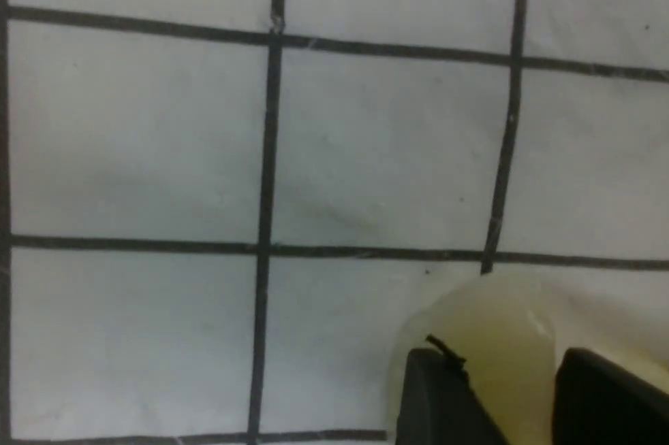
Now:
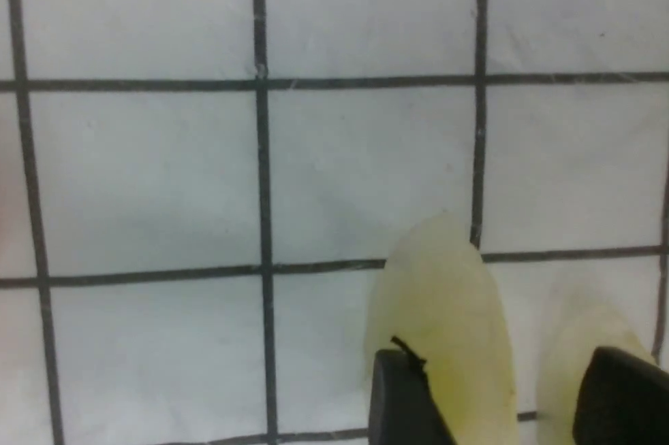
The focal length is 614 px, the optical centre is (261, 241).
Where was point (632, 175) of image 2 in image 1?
[664, 183]
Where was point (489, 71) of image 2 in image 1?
[526, 52]
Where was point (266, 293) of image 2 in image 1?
[260, 276]
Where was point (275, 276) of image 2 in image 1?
[272, 258]
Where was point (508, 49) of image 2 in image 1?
[548, 32]
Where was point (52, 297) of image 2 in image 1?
[12, 259]
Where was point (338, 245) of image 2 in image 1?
[344, 230]
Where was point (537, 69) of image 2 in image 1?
[576, 56]
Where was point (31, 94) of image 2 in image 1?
[11, 22]
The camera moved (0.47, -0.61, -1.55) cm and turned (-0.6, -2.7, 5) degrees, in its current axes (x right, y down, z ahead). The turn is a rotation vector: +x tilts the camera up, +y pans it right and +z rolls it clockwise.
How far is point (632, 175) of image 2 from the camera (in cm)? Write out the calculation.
In image 1: (664, 183)
Lens distortion: small
Without the rotation = (664, 183) rotated by (0.6, 2.7, -5) degrees = (700, 137)
Disparity in x = 700 - 632 = 68 px
Pixels from centre = 700 - 261 = 439 px
Depth = (focal length * move right - pixels from centre * move ahead) / disparity = (614 * 0.47 - 439 * (-1.55)) / 68 = (288.58 - (-680.45)) / 68 = 969.03 / 68 = 14.3 cm
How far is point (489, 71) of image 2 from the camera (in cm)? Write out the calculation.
In image 1: (526, 52)
Lens distortion: small
Without the rotation = (526, 52) rotated by (0.6, 2.7, -5) degrees = (544, 17)
Disparity in x = 544 - 489 = 55 px
Pixels from centre = 544 - 261 = 283 px
Depth = (focal length * move right - pixels from centre * move ahead) / disparity = (614 * 0.47 - 283 * (-1.55)) / 55 = (288.58 - (-438.65)) / 55 = 727.23 / 55 = 13.2 cm
